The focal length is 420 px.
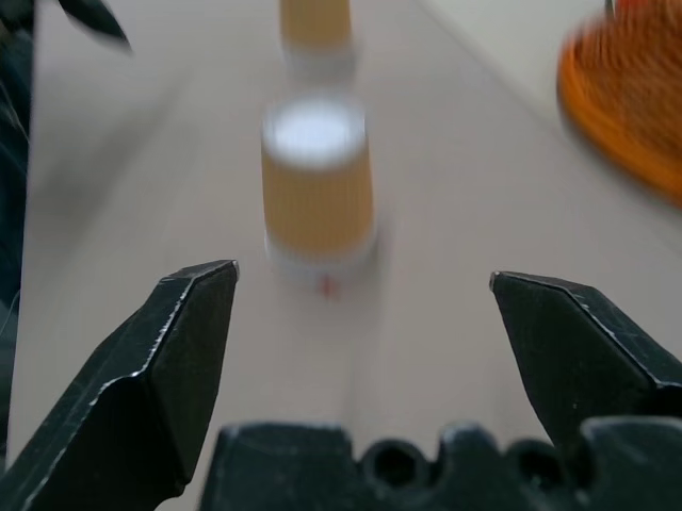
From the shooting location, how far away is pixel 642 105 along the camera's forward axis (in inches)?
10.63

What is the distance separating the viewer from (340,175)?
195 millimetres

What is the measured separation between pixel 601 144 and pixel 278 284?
0.786ft

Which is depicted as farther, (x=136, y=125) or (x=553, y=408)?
(x=136, y=125)

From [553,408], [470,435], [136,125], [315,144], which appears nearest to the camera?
[470,435]

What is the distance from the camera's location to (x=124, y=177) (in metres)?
0.287

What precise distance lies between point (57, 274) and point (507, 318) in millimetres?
244

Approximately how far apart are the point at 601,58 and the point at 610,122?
0.199 feet

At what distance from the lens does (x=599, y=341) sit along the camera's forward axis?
0.217ft

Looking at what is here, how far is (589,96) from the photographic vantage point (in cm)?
30.1

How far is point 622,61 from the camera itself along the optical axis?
28.9 centimetres

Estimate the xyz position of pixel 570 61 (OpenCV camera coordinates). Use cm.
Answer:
(18.6, -15.4, 32.8)

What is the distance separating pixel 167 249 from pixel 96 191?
0.077 metres

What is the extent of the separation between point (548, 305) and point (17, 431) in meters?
0.224

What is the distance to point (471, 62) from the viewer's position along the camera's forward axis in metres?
0.387

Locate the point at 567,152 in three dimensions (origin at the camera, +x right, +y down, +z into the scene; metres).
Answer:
(0.170, -0.075, 0.306)

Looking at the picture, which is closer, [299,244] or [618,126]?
[299,244]

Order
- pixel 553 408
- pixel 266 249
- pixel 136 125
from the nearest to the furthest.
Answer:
1. pixel 553 408
2. pixel 266 249
3. pixel 136 125

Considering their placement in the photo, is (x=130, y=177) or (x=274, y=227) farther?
(x=130, y=177)

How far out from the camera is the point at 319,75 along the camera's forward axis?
1.213 feet

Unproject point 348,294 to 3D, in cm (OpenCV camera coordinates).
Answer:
(0.7, 2.2, 23.2)

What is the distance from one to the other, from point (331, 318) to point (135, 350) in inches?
6.56

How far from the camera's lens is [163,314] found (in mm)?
67
